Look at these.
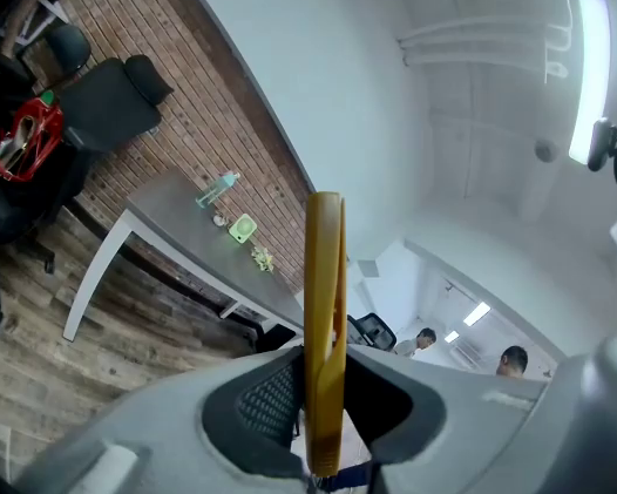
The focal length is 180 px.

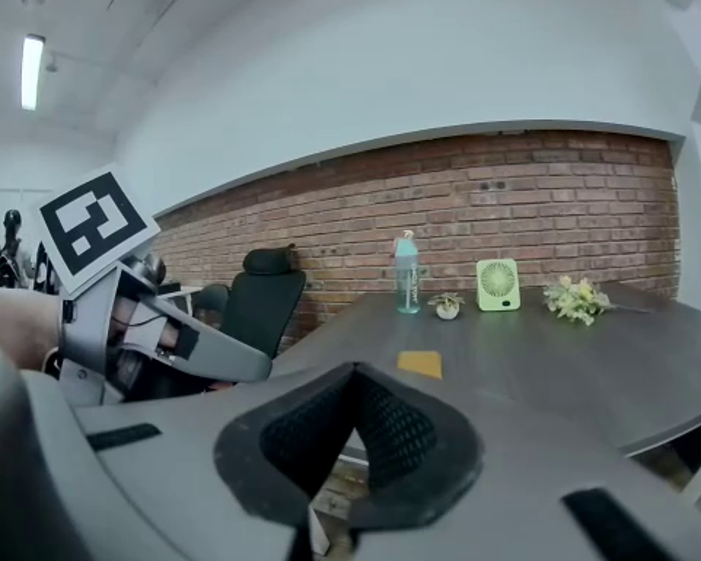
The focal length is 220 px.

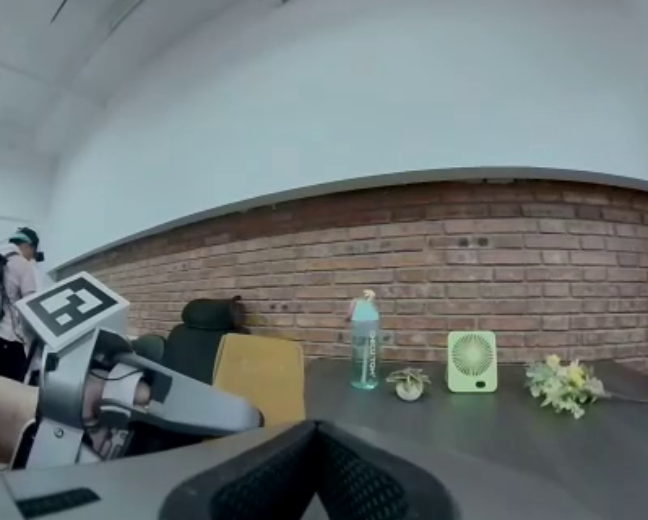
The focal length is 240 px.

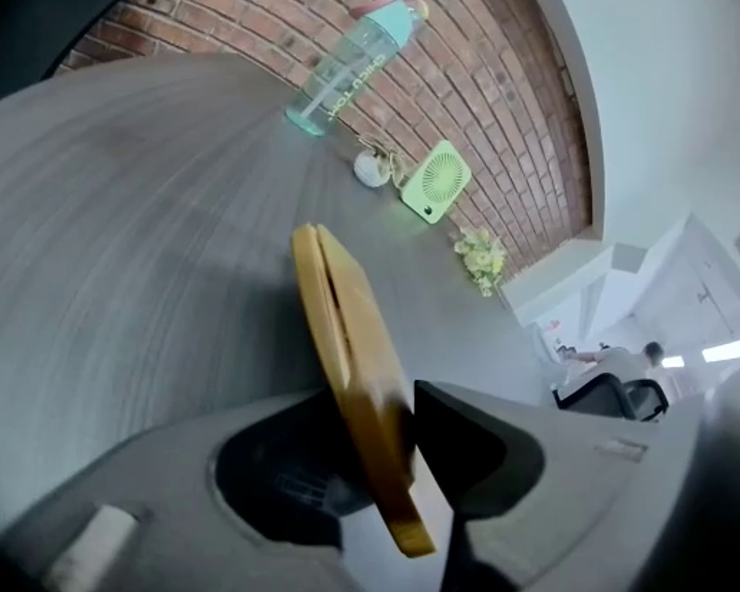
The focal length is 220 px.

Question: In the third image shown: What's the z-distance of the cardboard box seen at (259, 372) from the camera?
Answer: 20 cm

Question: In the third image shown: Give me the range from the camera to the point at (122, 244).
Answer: 164 cm

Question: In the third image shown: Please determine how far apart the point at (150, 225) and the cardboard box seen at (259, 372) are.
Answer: 149 cm

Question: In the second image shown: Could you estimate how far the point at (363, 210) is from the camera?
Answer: 102 cm

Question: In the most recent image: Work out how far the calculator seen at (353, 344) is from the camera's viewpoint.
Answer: 10 cm

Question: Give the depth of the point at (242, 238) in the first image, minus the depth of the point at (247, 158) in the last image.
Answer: 98 cm

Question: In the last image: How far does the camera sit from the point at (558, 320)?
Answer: 167 cm

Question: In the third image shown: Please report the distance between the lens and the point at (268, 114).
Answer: 105 cm

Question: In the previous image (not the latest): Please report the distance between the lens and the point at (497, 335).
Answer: 75 cm

